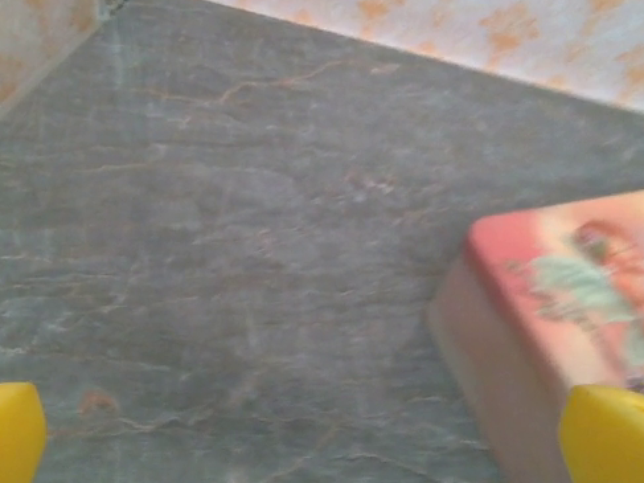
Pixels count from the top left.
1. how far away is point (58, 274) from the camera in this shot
Approx. 30.5 centimeters.
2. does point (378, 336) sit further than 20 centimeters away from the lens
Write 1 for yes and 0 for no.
1
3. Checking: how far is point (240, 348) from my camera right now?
Approx. 29.7 centimeters.
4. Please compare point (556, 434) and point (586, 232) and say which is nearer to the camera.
Point (556, 434).
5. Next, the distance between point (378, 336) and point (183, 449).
Approx. 12.8 centimeters.
